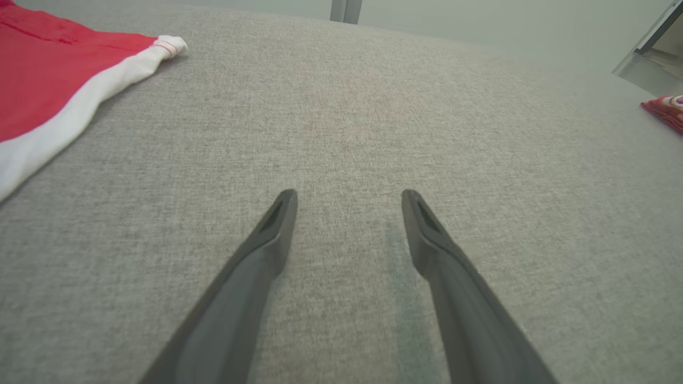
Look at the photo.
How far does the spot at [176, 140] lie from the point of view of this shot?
roughly 12.3 centimeters

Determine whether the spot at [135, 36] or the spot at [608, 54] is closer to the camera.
the spot at [135, 36]

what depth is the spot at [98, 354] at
roughly 7.1 centimeters

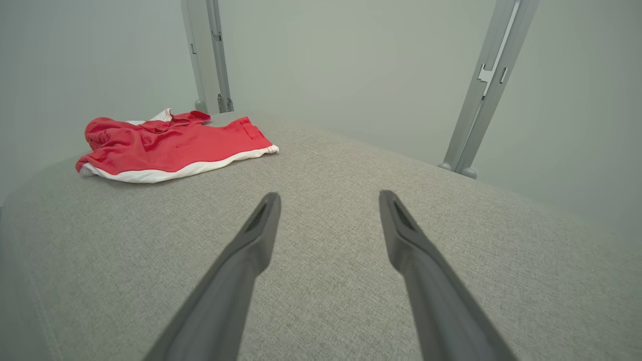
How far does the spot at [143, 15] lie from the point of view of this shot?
roughly 80.4 centimeters

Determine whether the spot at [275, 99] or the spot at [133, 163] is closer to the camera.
the spot at [133, 163]

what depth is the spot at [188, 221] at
roughly 27.7 centimeters

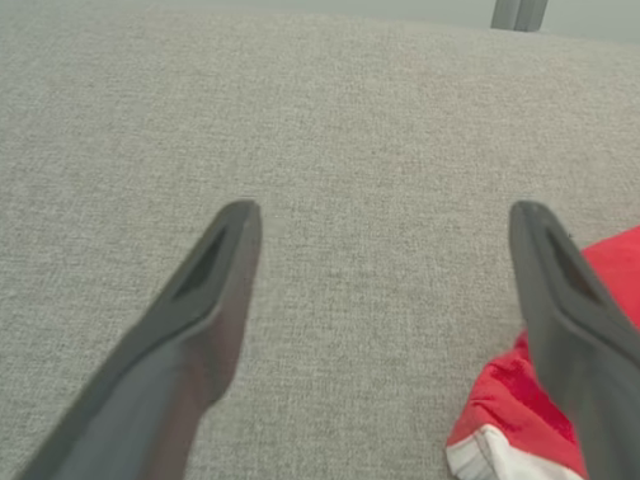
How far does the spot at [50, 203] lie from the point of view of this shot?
roughly 27.3 centimeters

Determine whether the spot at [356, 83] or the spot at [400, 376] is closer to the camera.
the spot at [400, 376]

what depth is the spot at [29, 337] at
roughly 22.6 centimeters

